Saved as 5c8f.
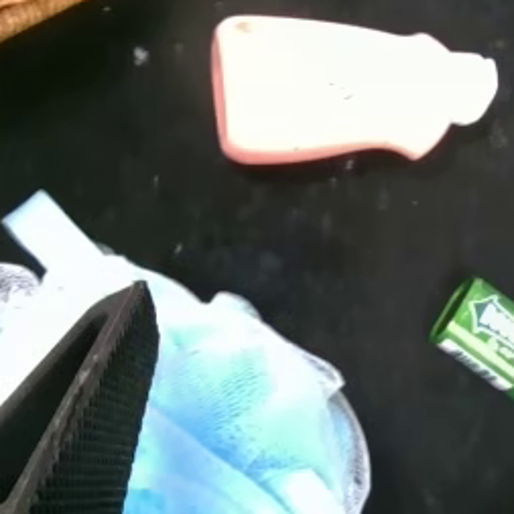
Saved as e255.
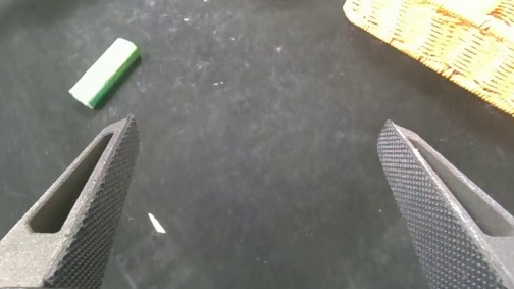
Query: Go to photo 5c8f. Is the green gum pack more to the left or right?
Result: right
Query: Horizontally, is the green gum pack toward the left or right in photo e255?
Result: left
